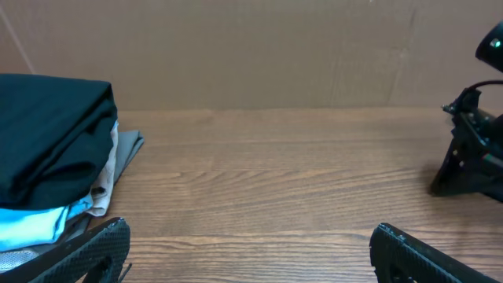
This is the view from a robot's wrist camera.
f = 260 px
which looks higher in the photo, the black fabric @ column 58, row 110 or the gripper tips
the black fabric @ column 58, row 110
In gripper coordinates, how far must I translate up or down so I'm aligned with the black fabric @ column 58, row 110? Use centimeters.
3.0 cm down
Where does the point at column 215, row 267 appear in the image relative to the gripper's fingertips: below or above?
below
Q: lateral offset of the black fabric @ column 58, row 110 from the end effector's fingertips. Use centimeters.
24.0 cm left
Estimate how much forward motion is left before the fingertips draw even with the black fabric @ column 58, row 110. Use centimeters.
22.7 cm
